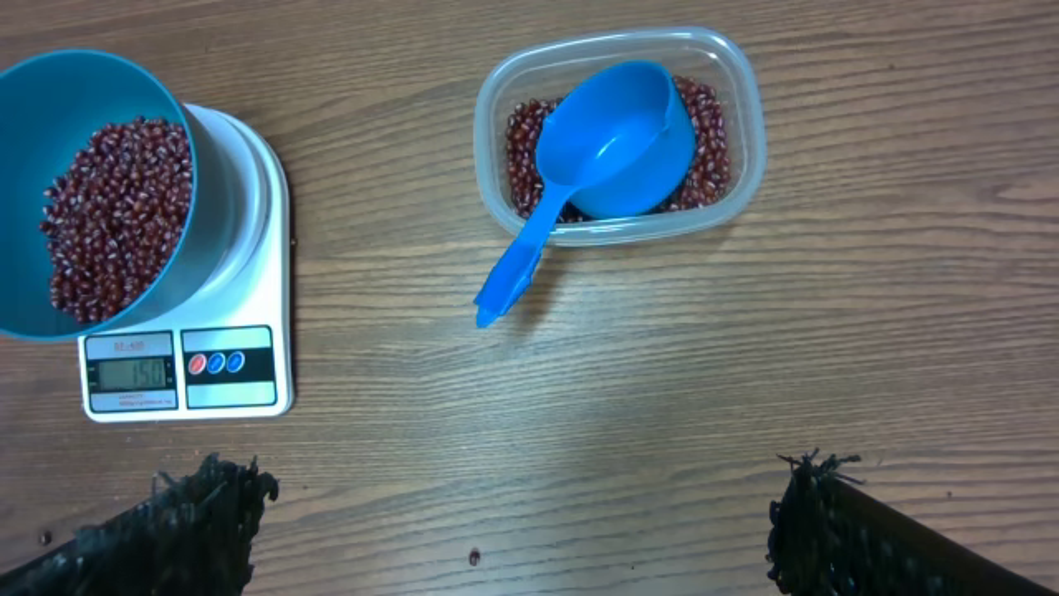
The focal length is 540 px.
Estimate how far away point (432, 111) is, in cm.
39.0
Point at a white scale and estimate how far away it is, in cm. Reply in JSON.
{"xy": [192, 365], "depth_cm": 37.0}
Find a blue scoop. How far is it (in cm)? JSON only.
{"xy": [616, 146], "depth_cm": 34.3}
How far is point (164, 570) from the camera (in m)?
0.071
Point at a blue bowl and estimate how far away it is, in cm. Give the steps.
Location: (75, 90)
Edges: (117, 57), (117, 326)
Size in pixels = 326 − 57 = 269 px
True size ≈ 15.6 cm
Distance = focal length × true size / size in pixels = 540 × 15.6 / 269 = 31.3 cm
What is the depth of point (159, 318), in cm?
37.2
